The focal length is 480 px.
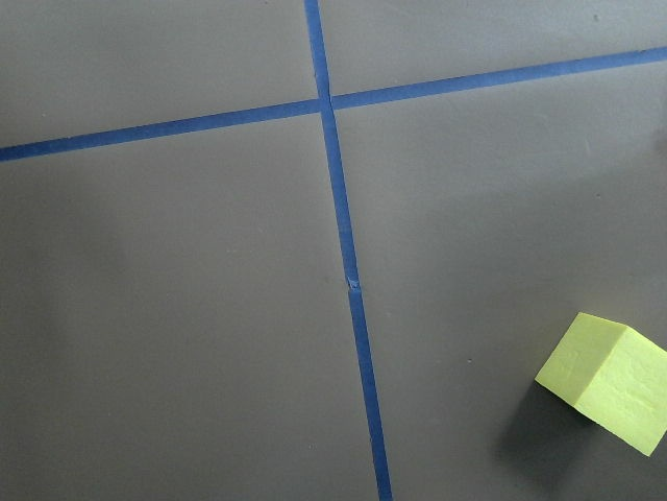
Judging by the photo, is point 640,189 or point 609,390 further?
point 640,189

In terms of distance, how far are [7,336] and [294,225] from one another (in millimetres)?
226

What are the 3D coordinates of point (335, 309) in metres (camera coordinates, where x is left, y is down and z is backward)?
(-0.001, 0.041, -0.357)

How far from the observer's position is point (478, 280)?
1.173ft

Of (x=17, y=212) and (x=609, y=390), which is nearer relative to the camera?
(x=609, y=390)

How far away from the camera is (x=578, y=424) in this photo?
0.363 m

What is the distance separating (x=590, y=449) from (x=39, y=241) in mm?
437

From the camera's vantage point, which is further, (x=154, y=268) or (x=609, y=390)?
(x=154, y=268)

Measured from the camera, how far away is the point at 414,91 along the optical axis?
352mm

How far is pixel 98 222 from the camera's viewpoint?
35.2cm

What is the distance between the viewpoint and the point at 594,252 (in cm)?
35.8

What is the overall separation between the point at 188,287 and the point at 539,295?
0.259 meters

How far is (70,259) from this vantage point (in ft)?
1.158

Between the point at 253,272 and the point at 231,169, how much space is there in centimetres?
7.7

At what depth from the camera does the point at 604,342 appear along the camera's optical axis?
0.313m

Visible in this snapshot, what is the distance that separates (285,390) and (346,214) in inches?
5.43

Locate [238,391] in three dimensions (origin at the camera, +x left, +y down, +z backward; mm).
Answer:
(71, 102, -359)

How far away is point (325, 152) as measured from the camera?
0.352 meters

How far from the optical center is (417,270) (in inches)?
14.05

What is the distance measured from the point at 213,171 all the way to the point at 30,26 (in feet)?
0.546

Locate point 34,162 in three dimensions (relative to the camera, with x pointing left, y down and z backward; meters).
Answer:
(0.216, -0.066, -0.350)
